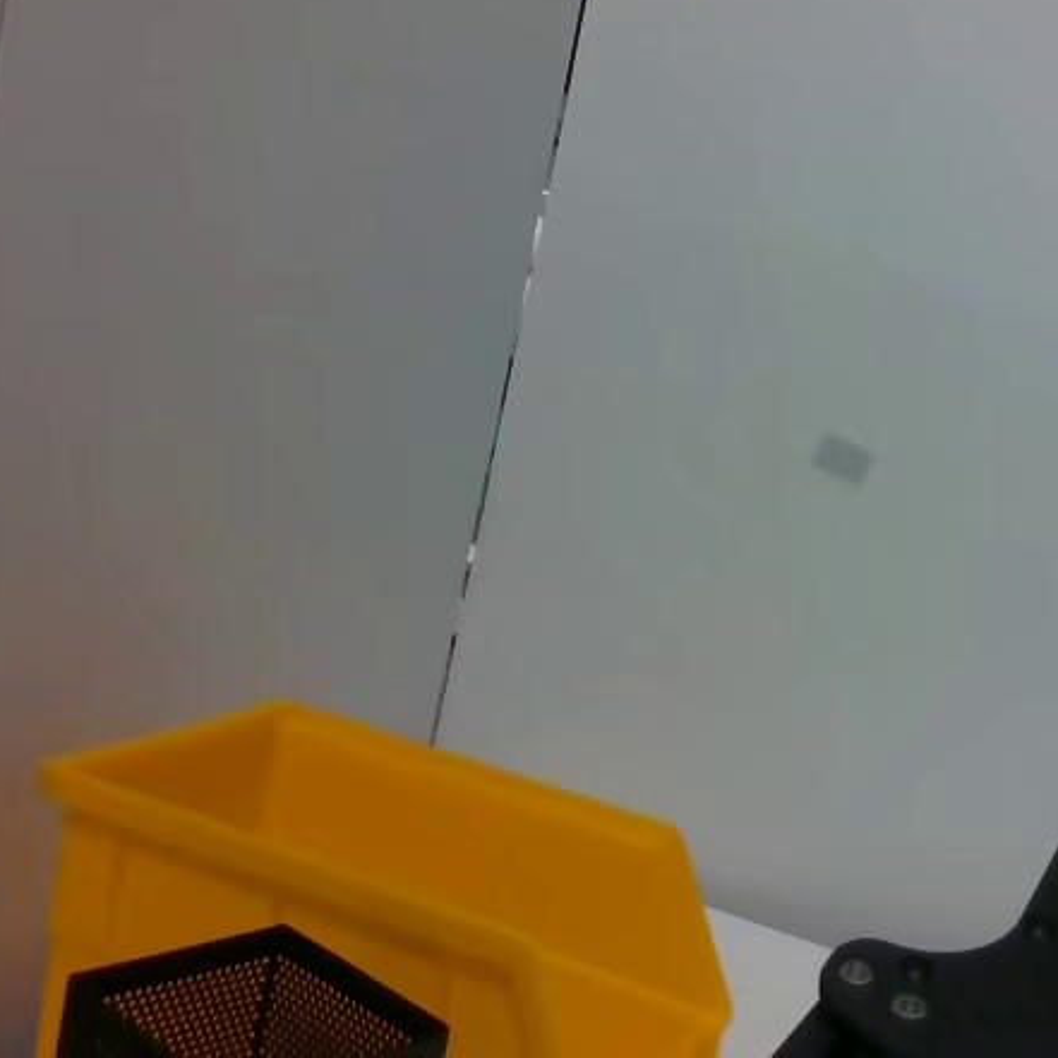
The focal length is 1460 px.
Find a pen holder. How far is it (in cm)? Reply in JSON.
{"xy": [255, 1001], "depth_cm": 42.2}
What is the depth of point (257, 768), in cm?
58.4
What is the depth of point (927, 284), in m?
0.786
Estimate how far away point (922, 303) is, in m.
0.787
